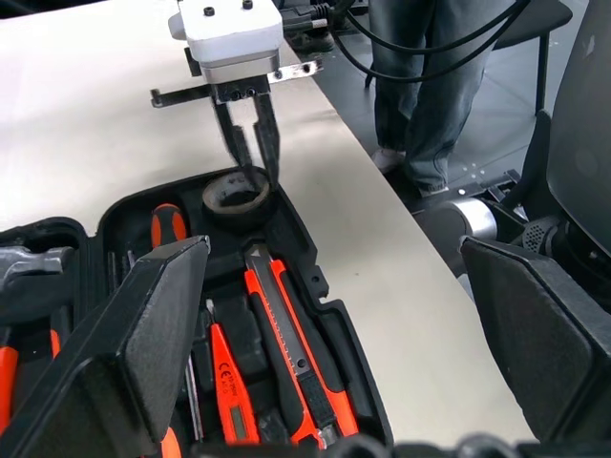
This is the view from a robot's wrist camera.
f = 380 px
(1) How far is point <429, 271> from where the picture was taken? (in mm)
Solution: approximately 278 mm
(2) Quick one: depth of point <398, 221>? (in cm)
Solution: approximately 30.4 cm
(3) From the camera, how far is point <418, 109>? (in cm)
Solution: approximately 107.5 cm
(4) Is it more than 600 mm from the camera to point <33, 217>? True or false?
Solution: false
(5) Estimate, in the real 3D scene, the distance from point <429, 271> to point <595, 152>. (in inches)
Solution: approximately 5.4 in
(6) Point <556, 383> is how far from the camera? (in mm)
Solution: approximately 66 mm
